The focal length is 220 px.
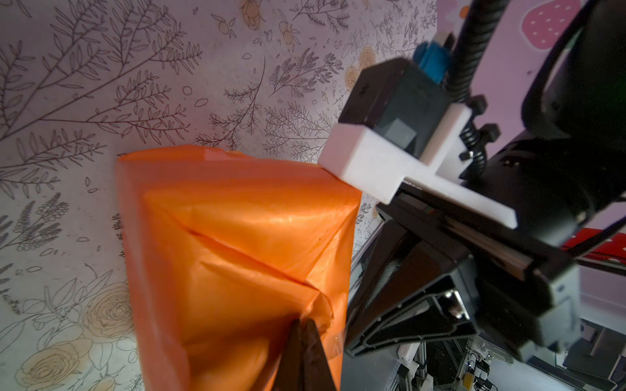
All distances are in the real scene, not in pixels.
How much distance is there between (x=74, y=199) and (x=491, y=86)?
0.634m

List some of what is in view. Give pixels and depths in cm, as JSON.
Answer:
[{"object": "paper", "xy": [237, 236], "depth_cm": 6.8}]

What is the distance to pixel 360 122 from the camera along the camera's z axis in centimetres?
8.6

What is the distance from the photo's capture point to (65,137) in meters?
0.122

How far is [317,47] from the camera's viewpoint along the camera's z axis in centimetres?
22.8

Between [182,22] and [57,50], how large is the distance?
7.0cm

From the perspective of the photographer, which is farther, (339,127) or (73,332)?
(73,332)

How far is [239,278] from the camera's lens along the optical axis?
0.070 meters

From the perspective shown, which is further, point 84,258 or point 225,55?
point 225,55

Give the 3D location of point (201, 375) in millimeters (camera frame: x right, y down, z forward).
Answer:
(-35, 53, 73)

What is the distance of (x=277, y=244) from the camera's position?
0.244 ft

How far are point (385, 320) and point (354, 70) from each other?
10.26 inches

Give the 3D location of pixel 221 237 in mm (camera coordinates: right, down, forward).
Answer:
(-26, 10, 67)

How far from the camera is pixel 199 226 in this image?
0.064 meters

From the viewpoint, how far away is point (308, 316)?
0.088 meters

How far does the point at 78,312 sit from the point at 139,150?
0.345ft

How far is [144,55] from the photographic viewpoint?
0.138m

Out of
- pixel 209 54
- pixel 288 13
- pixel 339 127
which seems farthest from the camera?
pixel 288 13
